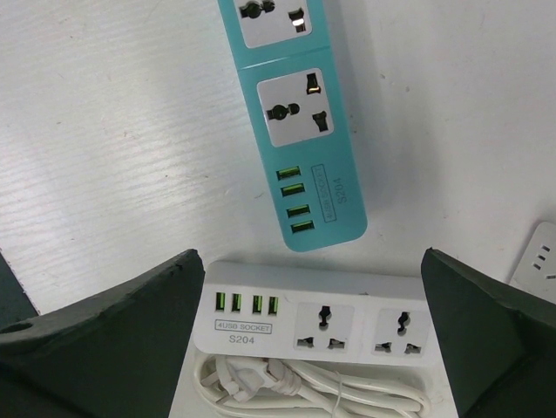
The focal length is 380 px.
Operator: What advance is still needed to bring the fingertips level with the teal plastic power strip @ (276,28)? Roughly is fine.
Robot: 10 centimeters forward.
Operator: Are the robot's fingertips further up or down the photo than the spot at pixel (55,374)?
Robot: In the photo, the robot's fingertips appear further up.
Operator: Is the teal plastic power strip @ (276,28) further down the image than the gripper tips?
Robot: No.
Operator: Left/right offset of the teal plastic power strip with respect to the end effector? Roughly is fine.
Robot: 2 centimeters to the left, approximately.
